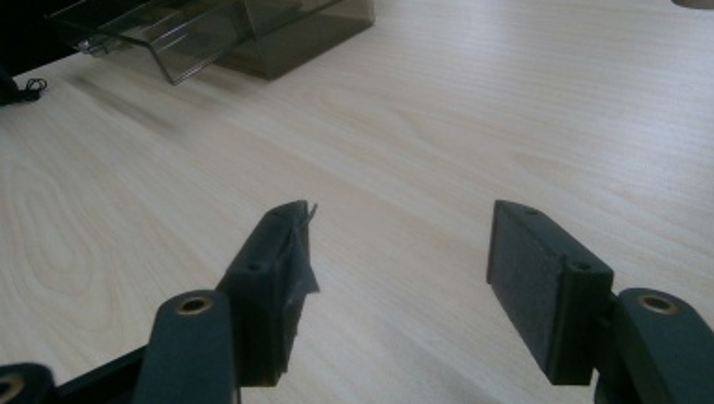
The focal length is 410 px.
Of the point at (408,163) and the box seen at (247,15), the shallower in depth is the point at (408,163).
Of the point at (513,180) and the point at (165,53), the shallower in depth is the point at (513,180).
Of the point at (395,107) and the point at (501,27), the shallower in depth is the point at (395,107).
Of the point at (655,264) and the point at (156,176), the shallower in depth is the point at (655,264).
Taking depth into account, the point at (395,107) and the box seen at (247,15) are 14 cm apart.
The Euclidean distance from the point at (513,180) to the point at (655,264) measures 7 cm.
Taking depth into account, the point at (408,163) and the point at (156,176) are 16 cm apart.
